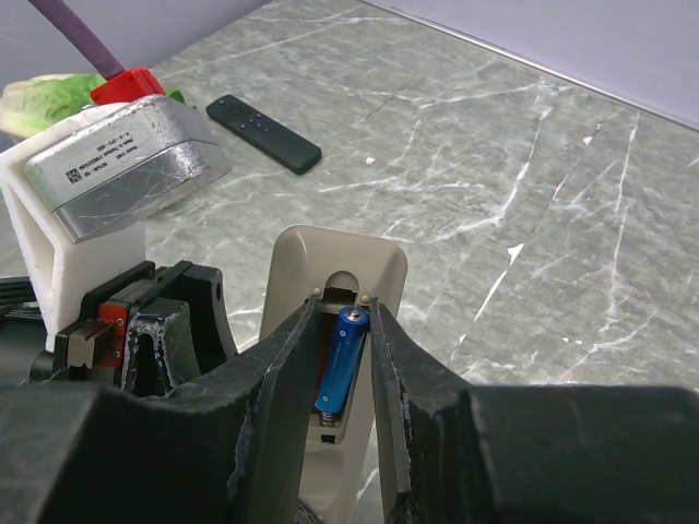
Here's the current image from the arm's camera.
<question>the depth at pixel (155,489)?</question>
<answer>2 inches</answer>
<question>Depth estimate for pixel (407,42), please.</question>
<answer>23 inches</answer>
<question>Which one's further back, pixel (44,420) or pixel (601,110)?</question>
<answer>pixel (601,110)</answer>
